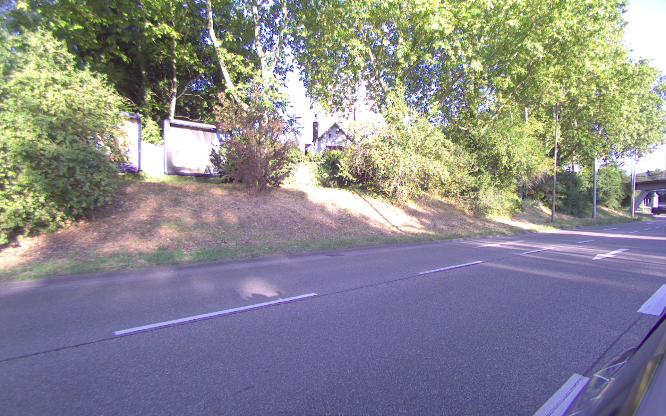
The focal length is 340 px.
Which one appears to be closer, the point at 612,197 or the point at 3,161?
the point at 3,161

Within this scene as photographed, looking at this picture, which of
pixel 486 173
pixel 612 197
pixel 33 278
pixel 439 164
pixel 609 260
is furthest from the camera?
pixel 612 197

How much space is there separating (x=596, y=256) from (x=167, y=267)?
40.0 ft

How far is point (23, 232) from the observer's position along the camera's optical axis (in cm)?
901

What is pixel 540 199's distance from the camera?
37.6 metres

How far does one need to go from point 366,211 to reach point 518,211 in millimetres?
18847

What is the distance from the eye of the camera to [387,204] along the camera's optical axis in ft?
67.5

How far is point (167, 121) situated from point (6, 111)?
11.1 metres

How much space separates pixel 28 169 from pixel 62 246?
2.28 meters

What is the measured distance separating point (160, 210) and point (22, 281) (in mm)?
6080

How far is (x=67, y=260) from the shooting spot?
313 inches

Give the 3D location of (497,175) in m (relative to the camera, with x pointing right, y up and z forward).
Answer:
(13.09, 2.14, 26.71)

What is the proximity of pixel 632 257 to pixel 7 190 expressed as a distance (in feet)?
55.4

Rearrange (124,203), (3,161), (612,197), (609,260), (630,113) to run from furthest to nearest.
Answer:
(612,197)
(630,113)
(124,203)
(609,260)
(3,161)

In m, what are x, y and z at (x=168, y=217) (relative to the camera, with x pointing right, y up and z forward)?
(-5.58, -0.45, 12.01)

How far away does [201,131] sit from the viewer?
1971 cm

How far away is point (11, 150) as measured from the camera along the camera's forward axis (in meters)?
7.56

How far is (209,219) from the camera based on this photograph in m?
12.6

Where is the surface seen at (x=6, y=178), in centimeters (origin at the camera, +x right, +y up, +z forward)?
(-845, 66, 904)

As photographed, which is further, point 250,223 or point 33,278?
point 250,223

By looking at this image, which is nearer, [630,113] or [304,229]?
[304,229]

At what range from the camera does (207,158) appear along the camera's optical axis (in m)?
20.0

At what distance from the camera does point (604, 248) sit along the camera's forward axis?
12836 mm
